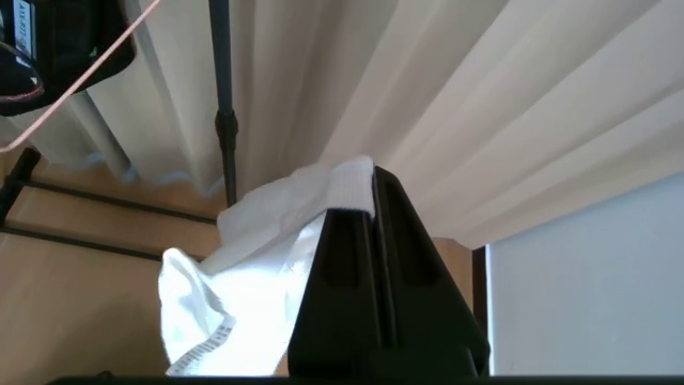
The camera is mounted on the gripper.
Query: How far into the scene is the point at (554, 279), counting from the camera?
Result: 106.0cm
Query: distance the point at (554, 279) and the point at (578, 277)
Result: 8.9cm
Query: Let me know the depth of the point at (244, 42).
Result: 62.8cm
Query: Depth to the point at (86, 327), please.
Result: 104.6cm
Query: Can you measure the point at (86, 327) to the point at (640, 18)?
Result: 148.0cm
